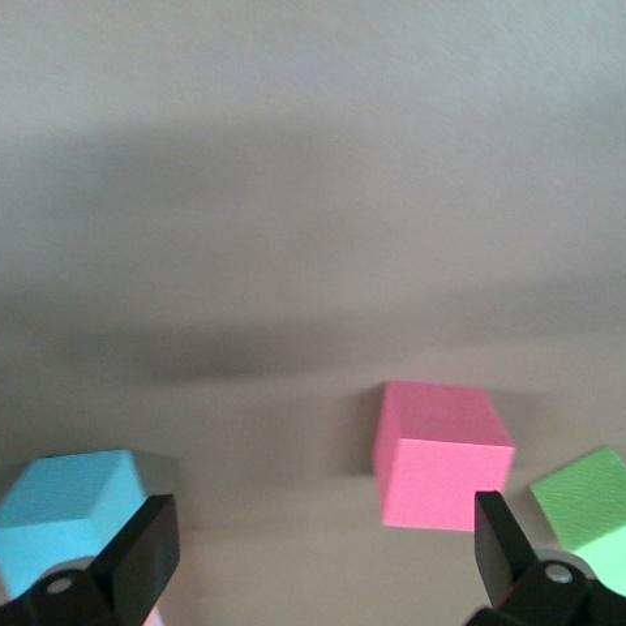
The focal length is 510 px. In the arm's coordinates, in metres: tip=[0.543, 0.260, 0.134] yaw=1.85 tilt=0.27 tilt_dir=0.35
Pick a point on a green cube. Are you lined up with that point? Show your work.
Green cube: pixel (607, 518)
Spot straight below the gripper: (335, 330)
Error right in the picture ≈ 0.154 m
Error up in the picture ≈ -0.104 m
Picture right, in the arm's axes = (cos(yaw), sin(yaw)) = (cos(1.85), sin(1.85)) = (-0.276, 0.961)
Picture up, in the arm's axes = (-sin(yaw), cos(yaw)) = (-0.961, -0.276)
Move = error right × picture right + error up × picture up = 0.154 × (-0.276, 0.961) + (-0.104) × (-0.961, -0.276) = (0.057, 0.177) m
Target = tip + move = (0.543, 0.260) + (0.057, 0.177) = (0.600, 0.437) m
Distance to move = √(0.057² + 0.177²) = 0.186 m
Lined up (within 0.02 m)? 0.186 ≥ 0.02, so no
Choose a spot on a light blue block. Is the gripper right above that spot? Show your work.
Light blue block: pixel (67, 505)
Spot straight below the gripper: (335, 330)
Error right in the picture ≈ -0.143 m
Error up in the picture ≈ -0.073 m
Picture right, in the arm's axes = (cos(yaw), sin(yaw)) = (cos(1.85), sin(1.85)) = (-0.276, 0.961)
Picture up, in the arm's axes = (-sin(yaw), cos(yaw)) = (-0.961, -0.276)
Move = error right × picture right + error up × picture up = -0.143 × (-0.276, 0.961) + (-0.073) × (-0.961, -0.276) = (0.110, -0.117) m
Target = tip + move = (0.543, 0.260) + (0.110, -0.117) = (0.653, 0.143) m
Distance to move = √(0.110² + (-0.117)²) = 0.161 m
Lined up (within 0.02 m)? 0.161 ≥ 0.02, so no
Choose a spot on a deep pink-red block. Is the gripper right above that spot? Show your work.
Deep pink-red block: pixel (444, 444)
Spot straight below the gripper: (335, 330)
Error right in the picture ≈ 0.054 m
Error up in the picture ≈ -0.040 m
Picture right, in the arm's axes = (cos(yaw), sin(yaw)) = (cos(1.85), sin(1.85)) = (-0.276, 0.961)
Picture up, in the arm's axes = (-sin(yaw), cos(yaw)) = (-0.961, -0.276)
Move = error right × picture right + error up × picture up = 0.054 × (-0.276, 0.961) + (-0.040) × (-0.961, -0.276) = (0.024, 0.063) m
Target = tip + move = (0.543, 0.260) + (0.024, 0.063) = (0.567, 0.323) m
Distance to move = √(0.024² + 0.063²) = 0.067 m
Lined up (within 0.02 m)? 0.067 ≥ 0.02, so no
